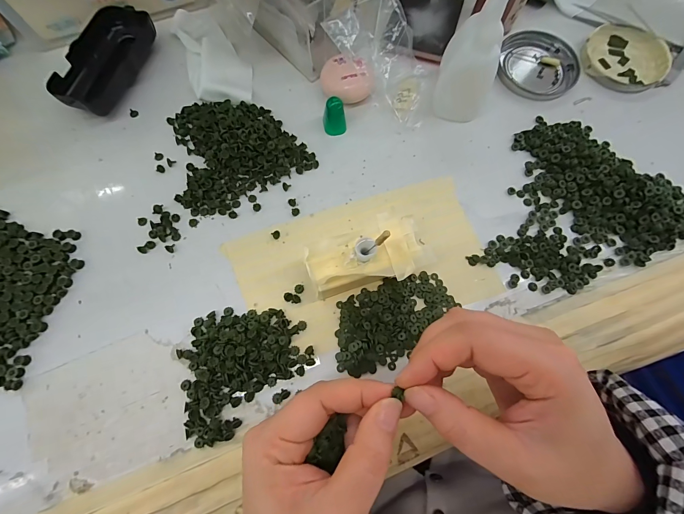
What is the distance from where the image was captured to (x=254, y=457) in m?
0.157

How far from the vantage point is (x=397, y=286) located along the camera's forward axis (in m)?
0.248

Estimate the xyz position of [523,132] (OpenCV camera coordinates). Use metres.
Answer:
(0.167, -0.115, 0.293)

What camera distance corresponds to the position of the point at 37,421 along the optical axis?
220 millimetres

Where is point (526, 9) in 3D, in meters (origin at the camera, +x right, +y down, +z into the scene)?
(0.201, -0.269, 0.347)

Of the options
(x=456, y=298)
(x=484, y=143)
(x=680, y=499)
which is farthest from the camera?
(x=484, y=143)

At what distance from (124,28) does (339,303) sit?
1.107 ft

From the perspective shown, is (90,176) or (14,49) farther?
(14,49)

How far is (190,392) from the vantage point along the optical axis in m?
0.223

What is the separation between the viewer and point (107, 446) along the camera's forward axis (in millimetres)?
216

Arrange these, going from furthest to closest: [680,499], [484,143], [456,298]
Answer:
[484,143]
[456,298]
[680,499]

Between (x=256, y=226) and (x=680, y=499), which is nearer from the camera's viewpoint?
(x=680, y=499)

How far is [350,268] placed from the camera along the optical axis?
223 millimetres

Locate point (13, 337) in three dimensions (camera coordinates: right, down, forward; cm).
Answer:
(-23.6, 5.8, 22.9)

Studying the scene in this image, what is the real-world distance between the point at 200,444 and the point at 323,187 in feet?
0.696

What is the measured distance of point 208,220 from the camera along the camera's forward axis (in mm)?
265

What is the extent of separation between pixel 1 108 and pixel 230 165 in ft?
0.718

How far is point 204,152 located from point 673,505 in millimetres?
358

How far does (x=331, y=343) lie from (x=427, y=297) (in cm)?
8.2

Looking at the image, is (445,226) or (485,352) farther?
(445,226)

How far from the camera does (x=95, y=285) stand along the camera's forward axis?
24.7 cm

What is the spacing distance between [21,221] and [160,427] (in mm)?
202

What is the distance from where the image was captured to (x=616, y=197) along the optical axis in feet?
0.871
